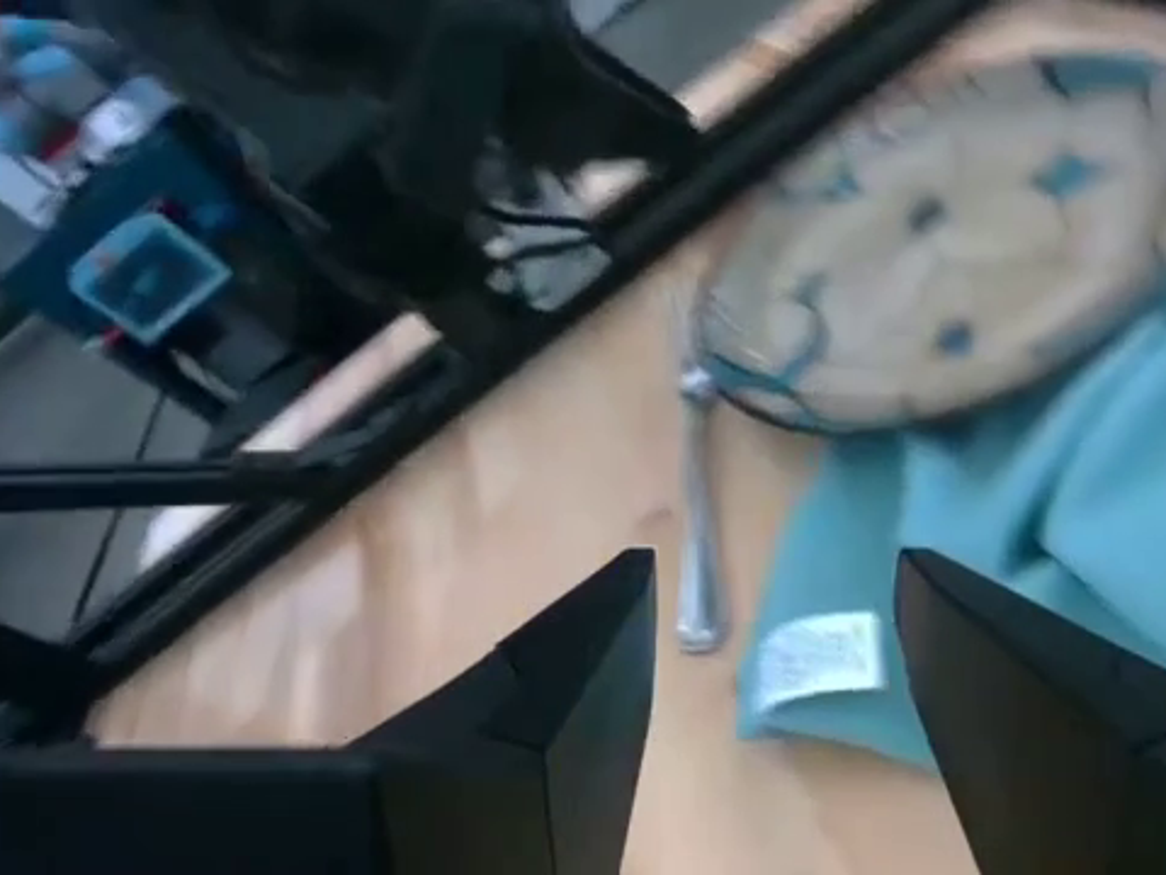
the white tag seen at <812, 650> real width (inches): 0.9
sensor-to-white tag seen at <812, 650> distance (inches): 8.8
